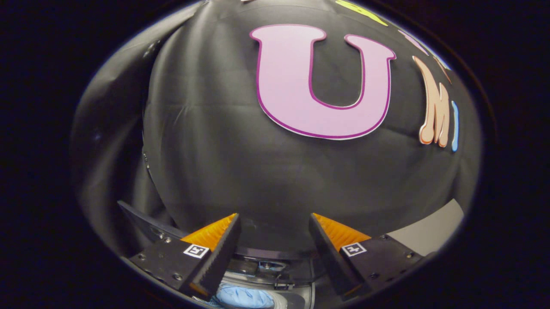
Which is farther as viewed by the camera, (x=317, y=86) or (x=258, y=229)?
(x=258, y=229)

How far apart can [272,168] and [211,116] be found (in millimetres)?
176

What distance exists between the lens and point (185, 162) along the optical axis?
0.888 ft

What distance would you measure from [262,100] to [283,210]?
27.2cm

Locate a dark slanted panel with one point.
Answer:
(144,223)

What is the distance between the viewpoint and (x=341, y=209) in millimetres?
308

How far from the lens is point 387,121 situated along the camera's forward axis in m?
0.223

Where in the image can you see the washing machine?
(275,268)

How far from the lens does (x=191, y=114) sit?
239 mm

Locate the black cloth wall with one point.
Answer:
(240, 163)

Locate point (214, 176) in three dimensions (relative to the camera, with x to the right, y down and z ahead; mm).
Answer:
(-148, 42, 296)

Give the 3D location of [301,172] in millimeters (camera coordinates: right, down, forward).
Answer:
(48, 30, 289)

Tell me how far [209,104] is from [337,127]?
25.5 cm

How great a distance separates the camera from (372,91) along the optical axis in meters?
0.199

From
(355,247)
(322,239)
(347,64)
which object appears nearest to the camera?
(355,247)

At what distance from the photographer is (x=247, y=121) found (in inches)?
9.95

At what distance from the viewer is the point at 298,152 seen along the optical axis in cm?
27.3

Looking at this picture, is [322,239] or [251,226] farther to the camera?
[251,226]

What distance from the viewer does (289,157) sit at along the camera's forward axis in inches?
10.93

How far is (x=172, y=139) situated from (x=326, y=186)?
1.188 feet
